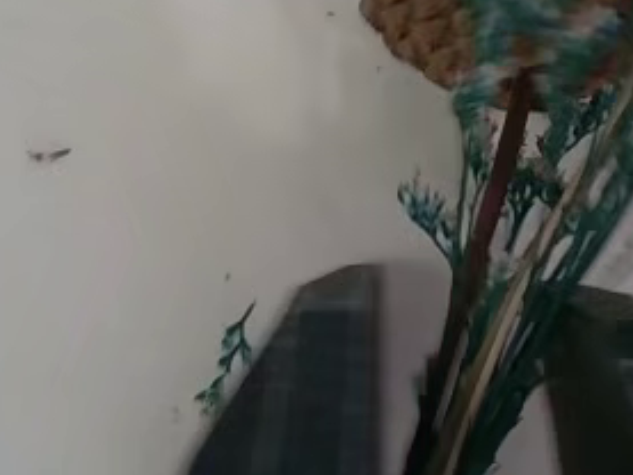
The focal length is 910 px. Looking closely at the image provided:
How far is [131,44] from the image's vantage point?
0.124 metres

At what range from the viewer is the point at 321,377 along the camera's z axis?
0.078 meters

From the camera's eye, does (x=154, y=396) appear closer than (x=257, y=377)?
No

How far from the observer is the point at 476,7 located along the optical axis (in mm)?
96

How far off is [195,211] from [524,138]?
4.5cm

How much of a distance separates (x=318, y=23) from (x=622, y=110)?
0.047m

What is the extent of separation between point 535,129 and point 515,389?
2.9 cm

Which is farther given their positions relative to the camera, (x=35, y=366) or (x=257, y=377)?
(x=35, y=366)

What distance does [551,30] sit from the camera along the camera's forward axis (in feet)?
0.308

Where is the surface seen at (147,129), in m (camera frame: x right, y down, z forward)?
(-0.022, -0.015, 0.122)

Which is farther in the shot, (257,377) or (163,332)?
(163,332)

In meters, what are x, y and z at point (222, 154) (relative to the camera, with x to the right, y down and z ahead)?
(-0.012, -0.011, 0.122)

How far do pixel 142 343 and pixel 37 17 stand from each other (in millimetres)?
46

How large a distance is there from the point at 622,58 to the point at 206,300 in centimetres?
5.9

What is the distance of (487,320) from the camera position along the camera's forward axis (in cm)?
9.7

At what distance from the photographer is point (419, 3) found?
10.2cm

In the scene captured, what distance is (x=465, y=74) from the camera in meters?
0.099

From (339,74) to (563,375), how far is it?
0.179 feet

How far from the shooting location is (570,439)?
0.087 m

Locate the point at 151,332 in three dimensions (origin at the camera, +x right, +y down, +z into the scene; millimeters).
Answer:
(-21, 12, 118)

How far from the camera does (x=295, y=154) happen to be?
4.84 inches
